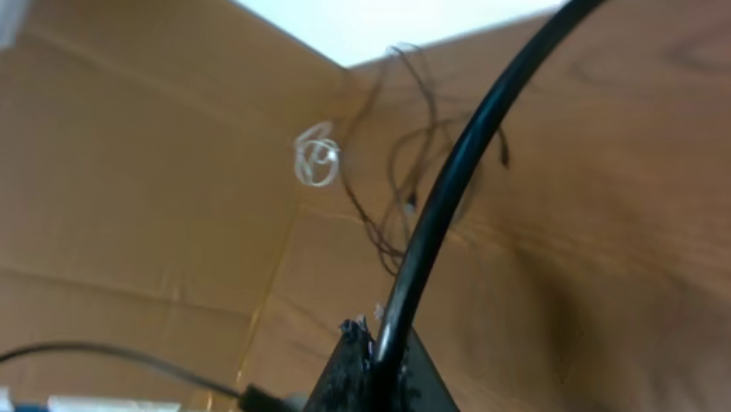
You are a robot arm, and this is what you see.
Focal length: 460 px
Q: In this image, which is closer: pixel [387, 66] or pixel [700, 79]?
A: pixel [700, 79]
Q: how far is pixel [688, 393] from pixel [329, 297] in real life
In cm, please. Number only.
A: 55.5
Q: Estimate the distance from the camera to pixel [282, 154]. In cm, please. Number only.
A: 100.5
Q: Less than 52 cm from the camera: is that where pixel [329, 297] is? Yes or no?
A: no
Q: Which is at a greater distance from the camera, pixel [688, 393] or pixel [354, 84]?
A: pixel [354, 84]
